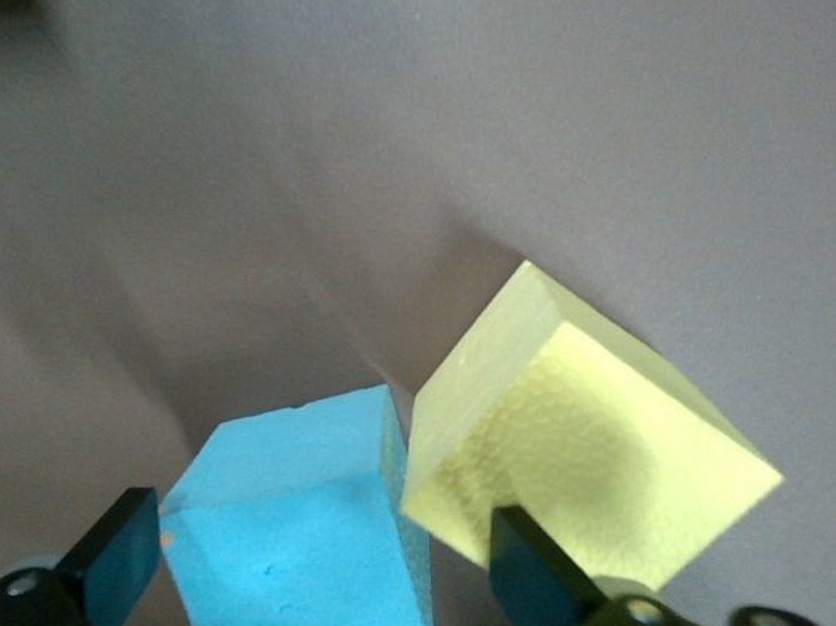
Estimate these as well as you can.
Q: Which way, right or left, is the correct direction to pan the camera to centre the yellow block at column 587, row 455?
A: right
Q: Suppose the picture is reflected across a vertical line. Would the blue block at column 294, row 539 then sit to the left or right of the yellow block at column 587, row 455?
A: right
